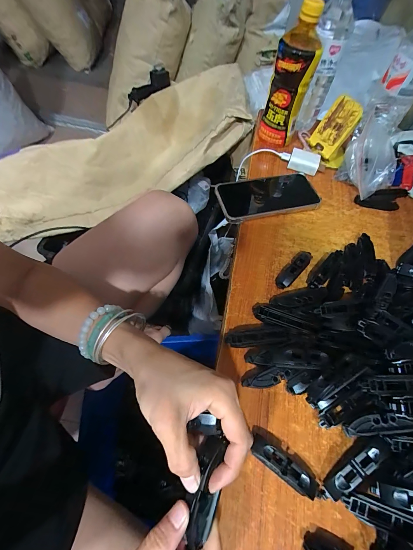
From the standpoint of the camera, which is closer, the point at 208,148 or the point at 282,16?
the point at 208,148

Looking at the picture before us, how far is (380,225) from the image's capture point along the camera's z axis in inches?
17.13

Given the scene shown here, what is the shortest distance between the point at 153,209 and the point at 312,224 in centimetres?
25.2

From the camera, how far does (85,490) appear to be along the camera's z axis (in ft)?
1.152

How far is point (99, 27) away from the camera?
192.0 centimetres

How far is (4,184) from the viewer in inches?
28.97

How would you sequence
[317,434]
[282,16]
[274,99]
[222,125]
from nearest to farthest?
[317,434], [274,99], [222,125], [282,16]

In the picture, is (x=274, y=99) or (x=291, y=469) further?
(x=274, y=99)

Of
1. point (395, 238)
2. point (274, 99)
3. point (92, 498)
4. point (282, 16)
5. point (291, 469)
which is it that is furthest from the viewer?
point (282, 16)

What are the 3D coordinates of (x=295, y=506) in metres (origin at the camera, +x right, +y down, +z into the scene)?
(0.084, 0.219, 0.227)

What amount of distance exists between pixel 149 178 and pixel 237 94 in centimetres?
30.5

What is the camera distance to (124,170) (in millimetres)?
757

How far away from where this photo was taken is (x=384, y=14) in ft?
3.578

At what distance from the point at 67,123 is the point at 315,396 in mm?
1772

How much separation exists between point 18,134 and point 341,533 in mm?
1742

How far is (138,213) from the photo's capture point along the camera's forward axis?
0.382 m

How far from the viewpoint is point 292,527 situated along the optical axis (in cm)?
21.9

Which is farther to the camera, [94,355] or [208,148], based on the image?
[208,148]

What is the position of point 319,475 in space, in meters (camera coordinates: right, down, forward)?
(0.112, 0.200, 0.240)

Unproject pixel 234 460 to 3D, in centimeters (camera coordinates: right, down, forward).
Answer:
(1.9, 13.0, 17.3)

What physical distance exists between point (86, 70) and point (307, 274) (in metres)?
2.177

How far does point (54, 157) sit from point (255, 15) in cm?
133.7

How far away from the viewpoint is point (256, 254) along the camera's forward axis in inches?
15.17
